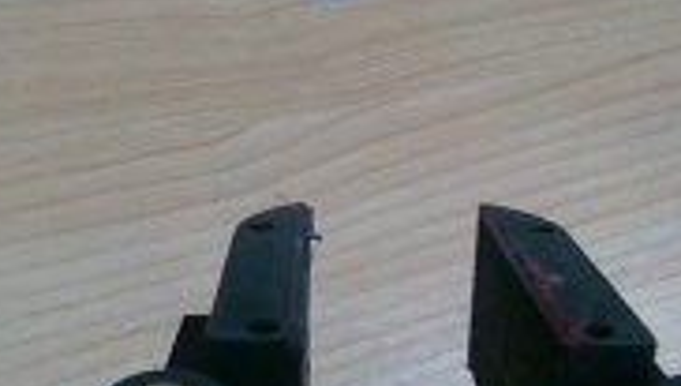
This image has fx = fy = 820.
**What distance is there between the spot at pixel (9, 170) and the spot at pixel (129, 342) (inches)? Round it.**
Best guess: 2 inches.

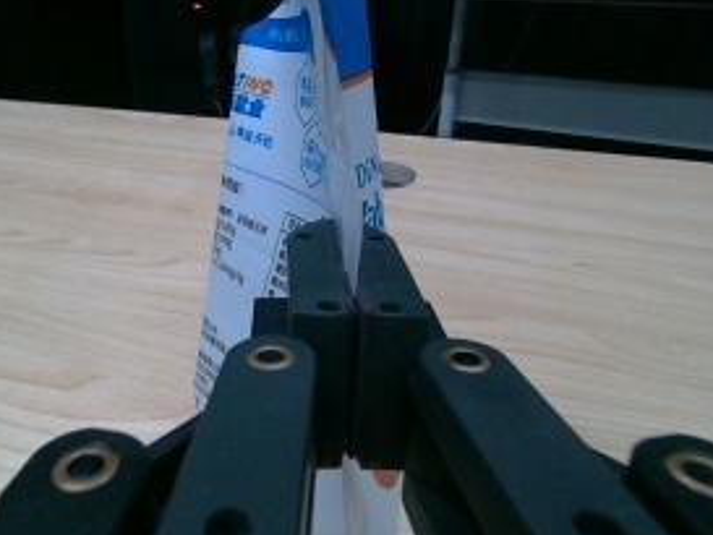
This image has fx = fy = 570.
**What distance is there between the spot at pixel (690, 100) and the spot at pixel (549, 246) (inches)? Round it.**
Best guess: 52 inches.

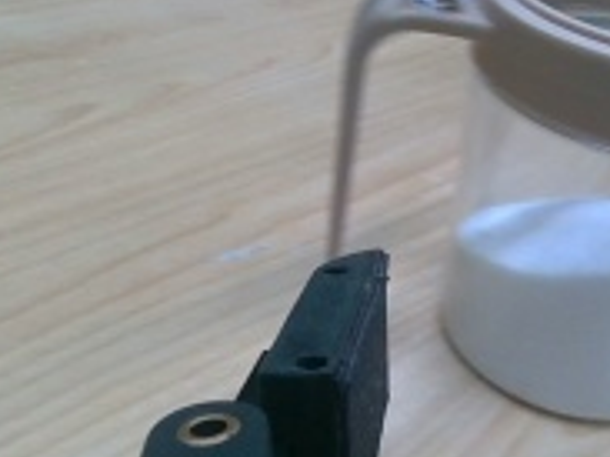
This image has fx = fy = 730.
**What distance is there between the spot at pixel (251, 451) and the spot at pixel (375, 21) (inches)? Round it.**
Best guess: 4 inches.

